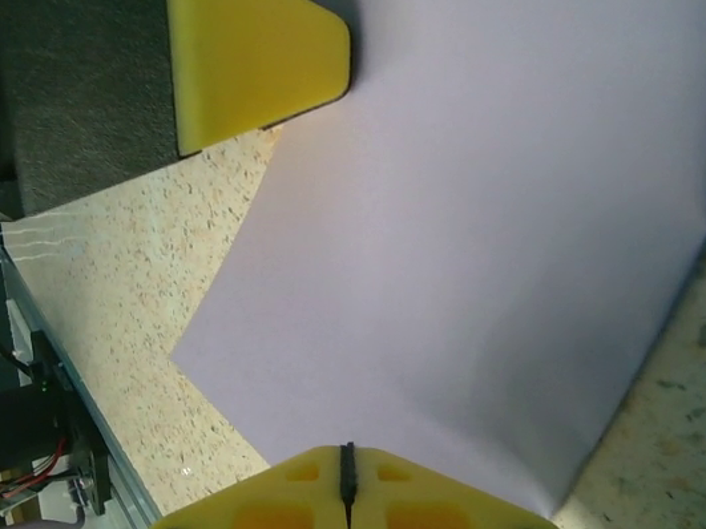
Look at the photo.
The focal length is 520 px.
farther object (the point at [313, 181] | the point at [239, 229]) = point at [239, 229]
the point at [467, 378] z distance from camera (inches) = 4
depth diff the point at [281, 99] - the point at [602, 101] (inches) = 1
range to the point at [572, 505] (inches) = 4
